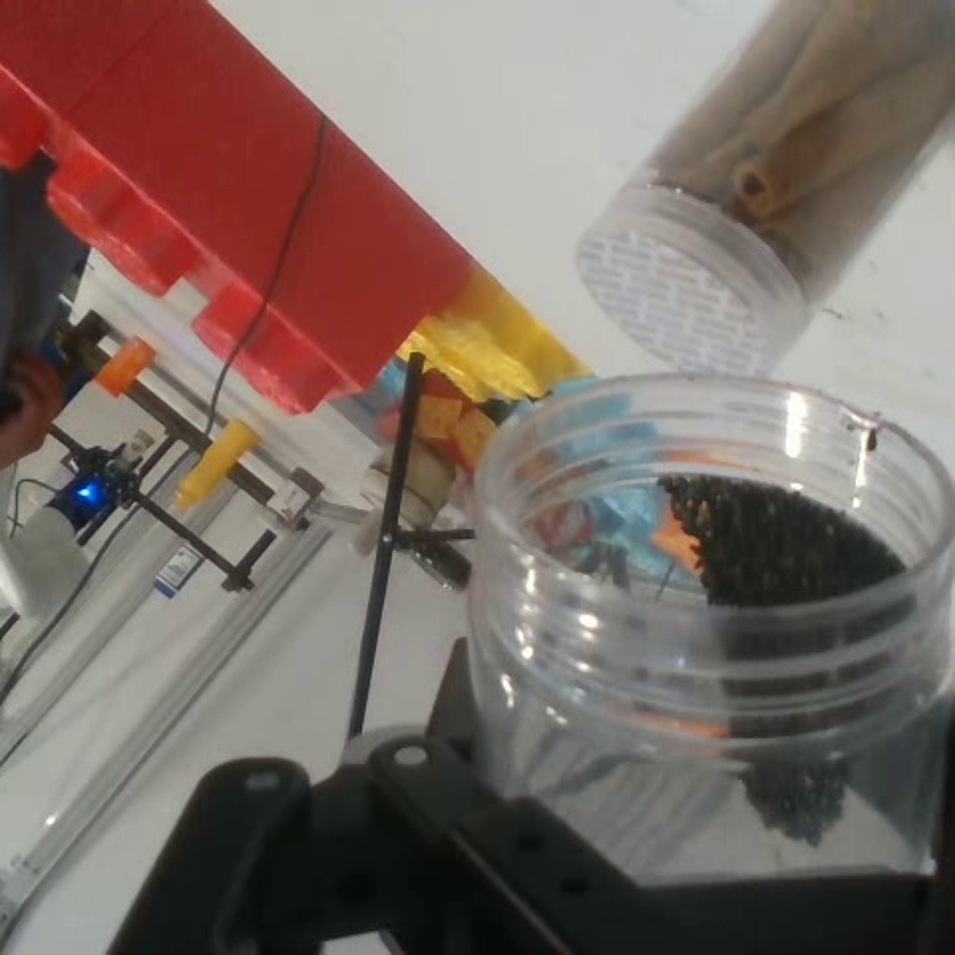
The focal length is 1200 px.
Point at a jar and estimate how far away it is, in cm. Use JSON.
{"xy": [711, 257], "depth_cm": 29.8}
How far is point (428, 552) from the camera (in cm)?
116.6
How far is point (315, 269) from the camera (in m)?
0.917
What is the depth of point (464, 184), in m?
0.638
